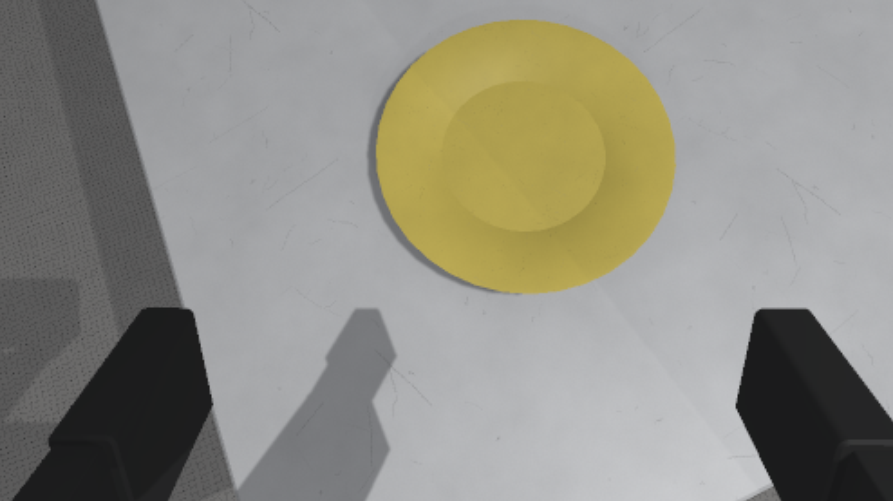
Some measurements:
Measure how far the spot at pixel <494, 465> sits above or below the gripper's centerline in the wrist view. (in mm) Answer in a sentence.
For the arm to point straight at the spot at pixel <494, 465>, its up/down shift in the gripper's own frame is 174 mm down.
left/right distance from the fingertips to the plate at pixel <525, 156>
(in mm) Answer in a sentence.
The off-center distance of the plate from the gripper centerline is 31 mm right.
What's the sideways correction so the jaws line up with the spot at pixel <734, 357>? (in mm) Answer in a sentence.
The lateral shift required before the jaws line up with the spot at pixel <734, 357> is 131 mm right.
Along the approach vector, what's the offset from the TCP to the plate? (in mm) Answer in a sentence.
The forward distance from the fingertips along the gripper's axis to the plate is 240 mm.
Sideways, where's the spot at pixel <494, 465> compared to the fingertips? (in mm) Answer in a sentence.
The left/right displacement of the spot at pixel <494, 465> relative to the tool tip is 13 mm right.
